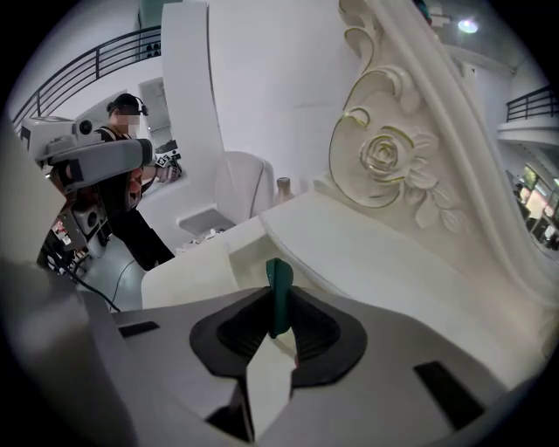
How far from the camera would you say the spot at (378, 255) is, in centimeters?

13.3

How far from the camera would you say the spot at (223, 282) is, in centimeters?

21.6

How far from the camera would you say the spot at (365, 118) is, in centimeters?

12.4

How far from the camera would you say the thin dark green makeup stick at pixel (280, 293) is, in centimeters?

10.0

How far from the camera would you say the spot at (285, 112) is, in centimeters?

26.1

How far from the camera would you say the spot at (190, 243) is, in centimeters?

69.8

